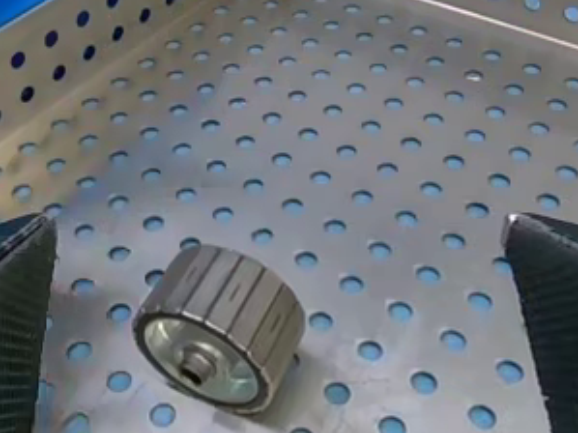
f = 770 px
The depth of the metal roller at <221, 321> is 166 millimeters.
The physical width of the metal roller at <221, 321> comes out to 36 millimeters.
